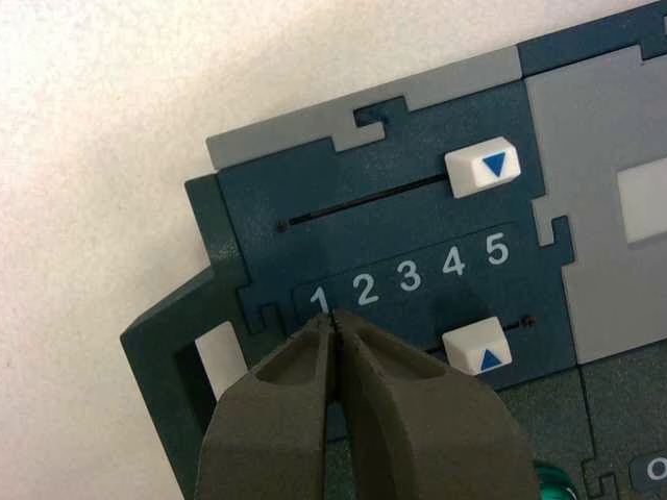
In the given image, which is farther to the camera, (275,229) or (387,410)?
(275,229)

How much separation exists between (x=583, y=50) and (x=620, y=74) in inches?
0.58

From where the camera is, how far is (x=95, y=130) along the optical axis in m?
0.210

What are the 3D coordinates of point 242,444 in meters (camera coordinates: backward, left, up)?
(-0.070, 0.014, -0.031)

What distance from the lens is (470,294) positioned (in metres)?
0.153

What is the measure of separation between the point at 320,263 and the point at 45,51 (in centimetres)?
17.2

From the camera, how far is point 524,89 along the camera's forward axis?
143mm

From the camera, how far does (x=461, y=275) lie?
15.2cm

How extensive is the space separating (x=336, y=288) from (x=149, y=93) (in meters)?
0.139

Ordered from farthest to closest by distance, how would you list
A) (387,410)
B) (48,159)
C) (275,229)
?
(48,159)
(275,229)
(387,410)

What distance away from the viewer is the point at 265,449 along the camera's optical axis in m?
0.069

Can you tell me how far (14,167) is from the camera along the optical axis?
20.8 cm

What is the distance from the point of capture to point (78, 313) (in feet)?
0.734

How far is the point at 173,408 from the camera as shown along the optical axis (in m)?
0.151

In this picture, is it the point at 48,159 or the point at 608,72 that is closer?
the point at 608,72

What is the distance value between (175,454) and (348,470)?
6.1cm

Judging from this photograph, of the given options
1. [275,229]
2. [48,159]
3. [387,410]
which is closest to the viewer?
[387,410]

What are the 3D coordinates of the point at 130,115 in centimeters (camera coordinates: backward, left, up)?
(-21.0, 9.8, 6.5)

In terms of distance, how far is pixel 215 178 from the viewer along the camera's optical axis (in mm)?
138

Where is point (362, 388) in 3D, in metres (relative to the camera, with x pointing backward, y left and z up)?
(-0.103, -0.006, -0.031)

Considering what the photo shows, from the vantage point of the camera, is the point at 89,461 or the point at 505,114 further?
the point at 89,461

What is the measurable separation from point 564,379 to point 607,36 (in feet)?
0.369

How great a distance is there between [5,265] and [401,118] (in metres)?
0.207
